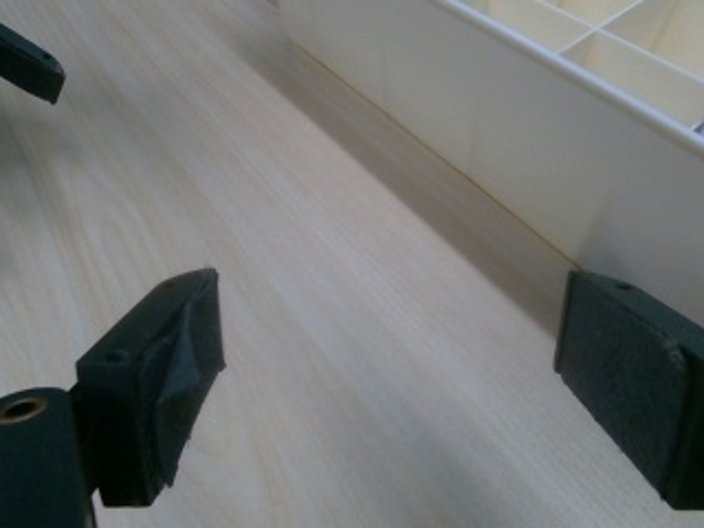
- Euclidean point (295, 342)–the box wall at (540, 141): 0.111 metres
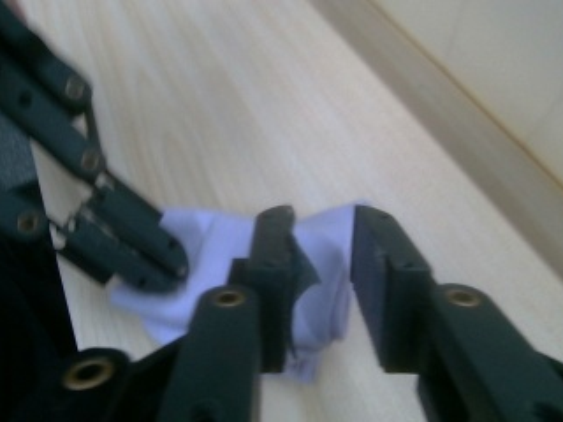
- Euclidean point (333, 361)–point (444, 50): 0.155 metres
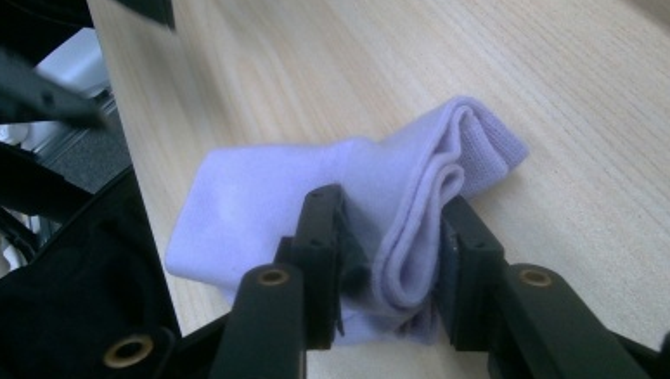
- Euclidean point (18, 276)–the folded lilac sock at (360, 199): 0.367 metres
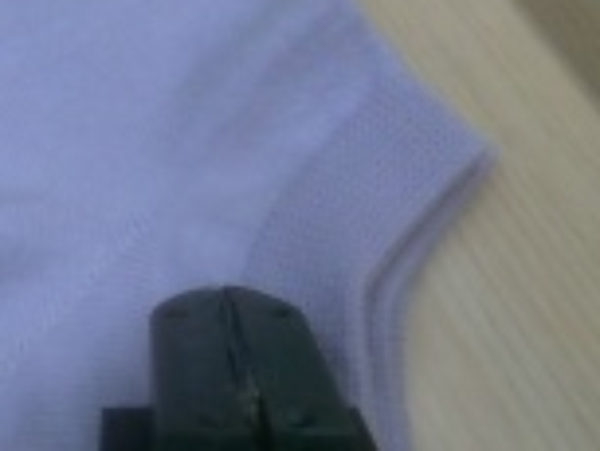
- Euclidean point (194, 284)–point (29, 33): 0.061 metres
